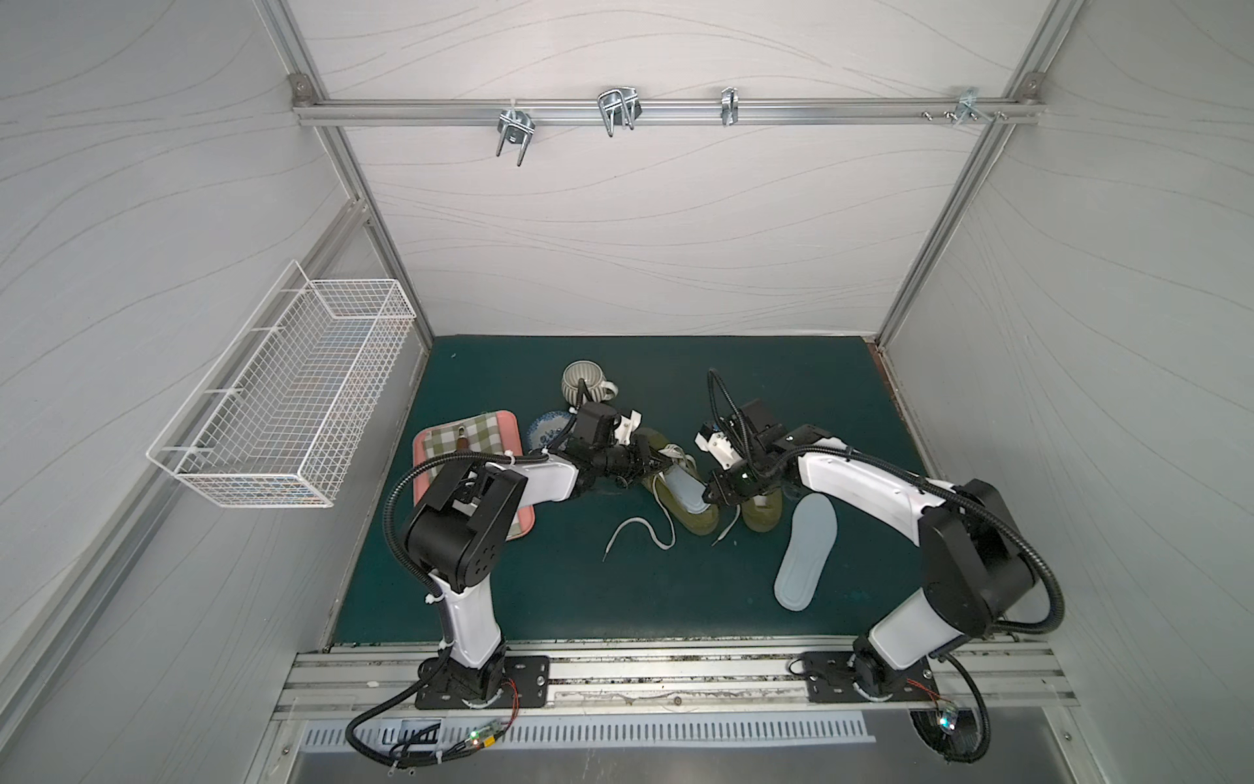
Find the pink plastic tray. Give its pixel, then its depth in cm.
(509, 424), 106.3 cm
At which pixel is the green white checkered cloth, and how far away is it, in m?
(484, 434), 1.037 m
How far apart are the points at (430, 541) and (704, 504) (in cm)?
50.6
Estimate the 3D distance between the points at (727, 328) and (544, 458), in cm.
69.2
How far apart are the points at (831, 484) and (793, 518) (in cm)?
35.6
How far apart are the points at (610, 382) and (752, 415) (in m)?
0.422
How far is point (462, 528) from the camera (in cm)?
50.4
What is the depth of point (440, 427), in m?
1.039
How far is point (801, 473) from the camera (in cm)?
64.1
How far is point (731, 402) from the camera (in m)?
0.731
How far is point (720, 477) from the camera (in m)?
0.786
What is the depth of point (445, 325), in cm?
123.1
